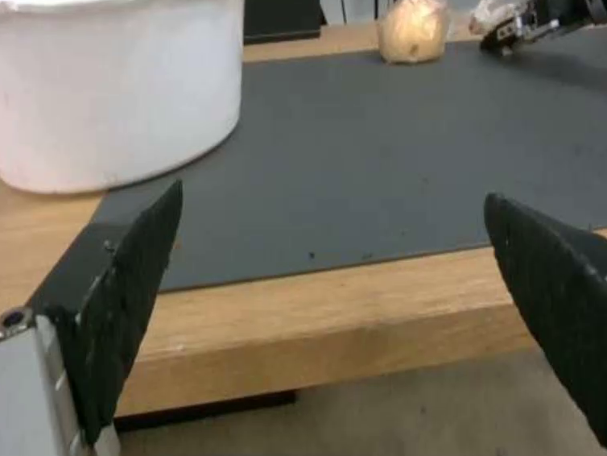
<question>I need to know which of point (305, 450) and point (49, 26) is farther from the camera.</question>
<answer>point (305, 450)</answer>
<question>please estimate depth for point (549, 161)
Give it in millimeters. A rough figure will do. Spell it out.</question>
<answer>two hundred fifty-three millimetres</answer>
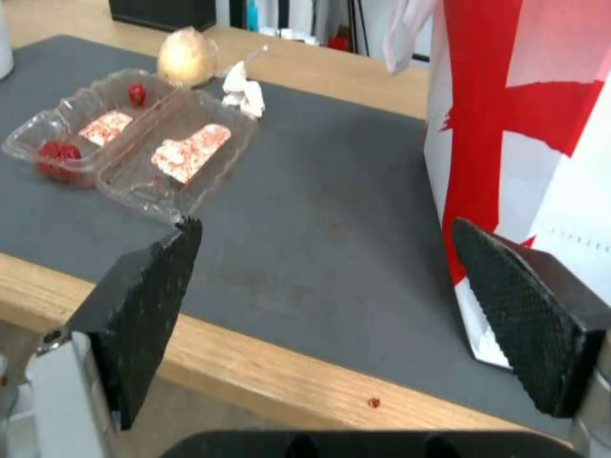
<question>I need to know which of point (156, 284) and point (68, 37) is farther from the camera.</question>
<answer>point (68, 37)</answer>
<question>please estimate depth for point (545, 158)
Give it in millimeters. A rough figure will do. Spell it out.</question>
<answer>one hundred eighty-seven millimetres</answer>
